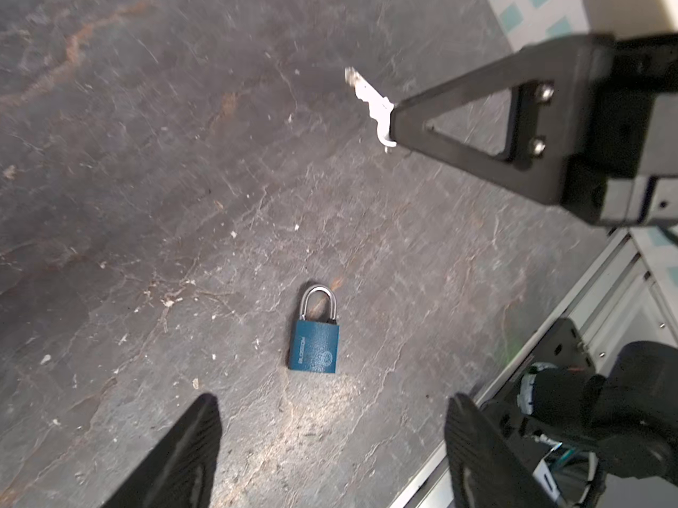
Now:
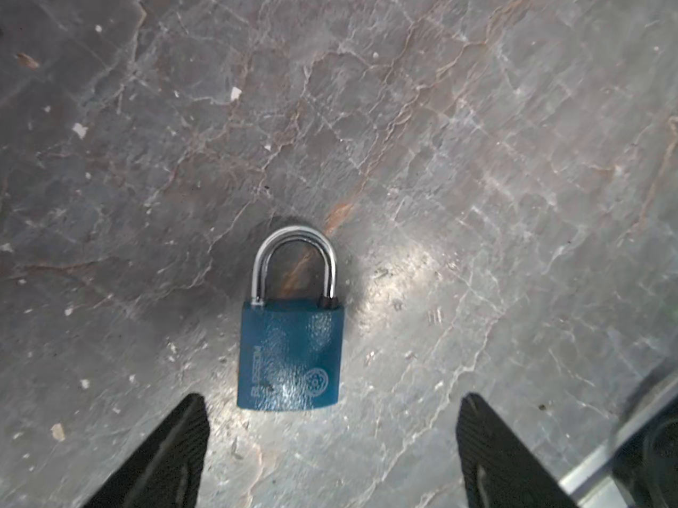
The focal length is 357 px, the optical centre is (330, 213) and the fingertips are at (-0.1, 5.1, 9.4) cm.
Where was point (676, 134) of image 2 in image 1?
[469, 265]
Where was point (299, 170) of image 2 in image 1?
[319, 262]
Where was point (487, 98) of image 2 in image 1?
[394, 241]
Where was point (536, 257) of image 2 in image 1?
[418, 314]
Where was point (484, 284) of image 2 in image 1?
[397, 325]
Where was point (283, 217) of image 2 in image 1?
[312, 282]
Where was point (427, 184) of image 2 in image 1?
[371, 275]
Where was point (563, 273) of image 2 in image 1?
[430, 323]
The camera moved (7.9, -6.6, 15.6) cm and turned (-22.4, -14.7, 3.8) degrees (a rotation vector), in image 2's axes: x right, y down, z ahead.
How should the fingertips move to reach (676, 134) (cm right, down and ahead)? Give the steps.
Match in image 1: (469, 265)
Lens distortion: small
Without the rotation = (469, 265) rotated by (22.4, 14.7, -3.8) degrees = (595, 105)
Shift in x = 595 − 676 = -81 px
Pixels from centre = 595 − 330 = 265 px
Depth = (focal length × move right − pixels from centre × move ahead) / shift = (357 × 7.9 − 265 × 15.6) / (-81) = (2820.3 − 4134) / (-81) = -1313.7 / (-81) = 16.2 cm
Right of the camera ≈ 15.7 cm
Down from the camera ≈ -3.3 cm
Offset = (right, down, depth) − fingertips = (15.7, -3.3, 16.2) − (-0.1, 5.1, 9.4) = (15.8, -8.4, 6.8) cm
Between the fingers? no
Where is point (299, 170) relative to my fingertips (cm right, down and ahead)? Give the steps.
Match in image 1: (319, 262)
Lens distortion: small
Without the rotation = (319, 262) rotated by (22.4, 14.7, -3.8) degrees = (413, 116)
Shift in x = 413 − 299 = 114 px
Pixels from centre = 413 − 330 = 83 px
Depth = (focal length × move right − pixels from centre × move ahead) / shift = (357 × 7.9 − 83 × 15.6) / 114 = (2820.3 − 1294.8) / 114 = 1525.5 / 114 = 13.4 cm
Right of the camera = (x − centre x) × depth / focal length = (299 − 330) × 13.4 / 357 = -1.2 cm
Down from the camera = (y − centre y) × depth / focal length = (170 − 213) × 13.4 / 357 = -1.6 cm
Offset = (right, down, depth) − fingertips = (-1.2, -1.6, 13.4) − (-0.1, 5.1, 9.4) = (-1.1, -6.7, 4.0) cm
Between the fingers? no
